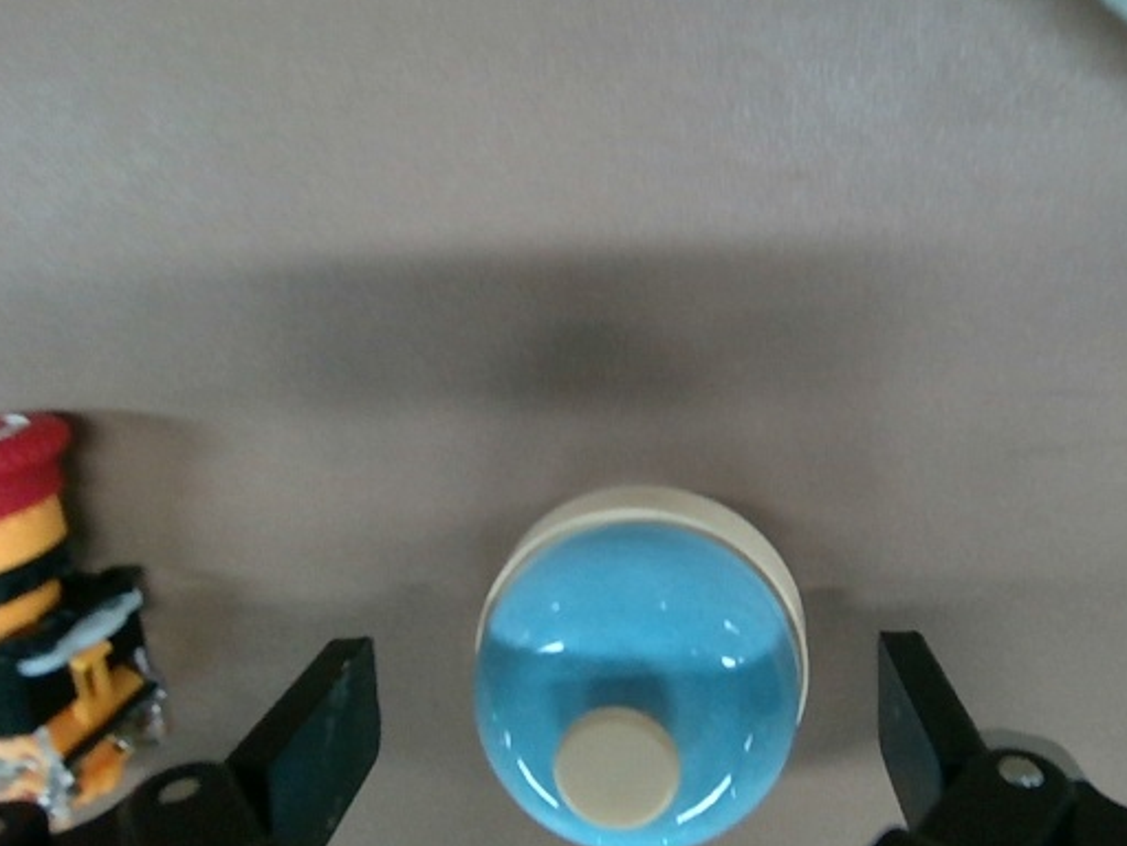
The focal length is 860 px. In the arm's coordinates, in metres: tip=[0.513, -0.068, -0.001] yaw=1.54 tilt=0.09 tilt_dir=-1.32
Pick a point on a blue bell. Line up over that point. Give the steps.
Blue bell: pixel (641, 668)
Spot straight below the gripper: (626, 650)
Gap right in the image ≈ 0.006 m
Gap up in the image ≈ 0.010 m (measured in the arm's xy plane; from this camera angle, the point appears below the landing spot)
Image right, in the arm's axes = (cos(yaw), sin(yaw)) = (cos(1.54), sin(1.54)) = (0.031, 1.000)
Image up, in the arm's axes = (-sin(yaw), cos(yaw)) = (-1.000, 0.031)
Move = gap right × image right + gap up × image up = 0.006 × (0.031, 1.000) + 0.010 × (-1.000, 0.031) = (-0.010, 0.006) m
New position = tip + move = (0.513, -0.068) + (-0.010, 0.006) = (0.503, -0.062) m
Distance to move = √((-0.010)² + 0.006²) = 0.012 m
Already lined up (within 0.02 m)? 0.012 < 0.02, so yes
